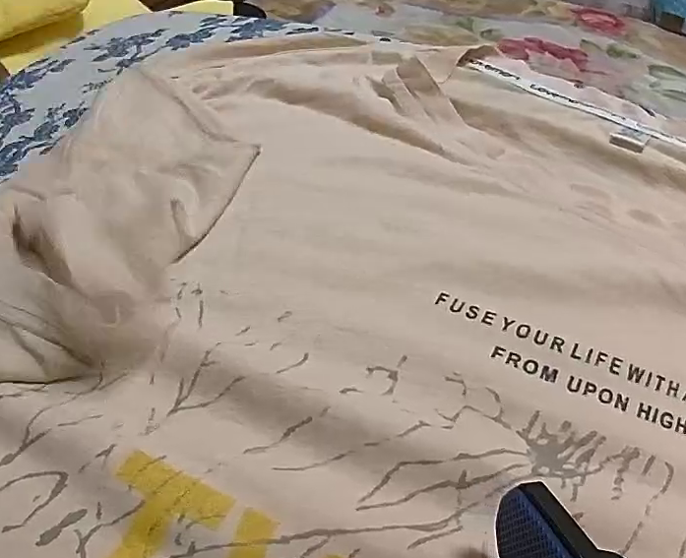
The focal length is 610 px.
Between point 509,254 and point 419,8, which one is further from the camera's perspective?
point 419,8

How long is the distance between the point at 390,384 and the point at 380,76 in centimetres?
17.8

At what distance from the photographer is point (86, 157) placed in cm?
24.5

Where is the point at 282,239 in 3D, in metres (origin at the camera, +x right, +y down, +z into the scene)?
(-0.020, -0.013, 0.209)

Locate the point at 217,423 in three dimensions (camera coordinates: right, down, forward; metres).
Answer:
(-0.033, 0.038, 0.156)

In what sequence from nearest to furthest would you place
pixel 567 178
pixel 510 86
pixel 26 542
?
1. pixel 26 542
2. pixel 567 178
3. pixel 510 86

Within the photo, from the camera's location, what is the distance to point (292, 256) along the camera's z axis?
203 millimetres

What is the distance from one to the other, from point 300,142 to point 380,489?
0.518 feet

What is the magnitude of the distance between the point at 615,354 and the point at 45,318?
0.180 m

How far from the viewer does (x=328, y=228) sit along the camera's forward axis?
214 mm

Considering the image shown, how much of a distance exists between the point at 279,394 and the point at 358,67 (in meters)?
0.201

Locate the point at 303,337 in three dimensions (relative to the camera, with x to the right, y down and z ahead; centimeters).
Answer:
(-1.1, 1.7, 17.8)

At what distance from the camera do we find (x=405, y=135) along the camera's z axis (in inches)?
10.19

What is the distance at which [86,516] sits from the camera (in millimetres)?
135

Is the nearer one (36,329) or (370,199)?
(36,329)

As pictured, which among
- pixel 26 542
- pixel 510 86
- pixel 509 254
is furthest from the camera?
pixel 510 86

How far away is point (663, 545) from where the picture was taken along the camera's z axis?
0.425 ft

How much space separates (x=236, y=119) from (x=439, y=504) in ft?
0.642

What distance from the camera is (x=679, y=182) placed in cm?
23.9

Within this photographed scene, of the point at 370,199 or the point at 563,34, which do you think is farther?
the point at 563,34

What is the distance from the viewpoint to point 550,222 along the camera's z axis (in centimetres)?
21.9

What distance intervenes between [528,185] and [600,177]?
0.036 metres

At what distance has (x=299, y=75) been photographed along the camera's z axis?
295mm
